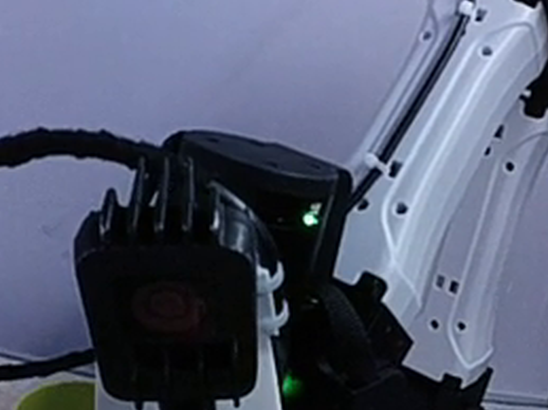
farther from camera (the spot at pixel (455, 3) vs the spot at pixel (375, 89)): The spot at pixel (375, 89)
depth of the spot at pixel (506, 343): 30.3 inches
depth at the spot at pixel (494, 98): 14.5 inches
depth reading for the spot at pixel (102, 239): 5.4 inches
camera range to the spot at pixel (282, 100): 26.8 inches
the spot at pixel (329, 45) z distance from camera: 26.3 inches
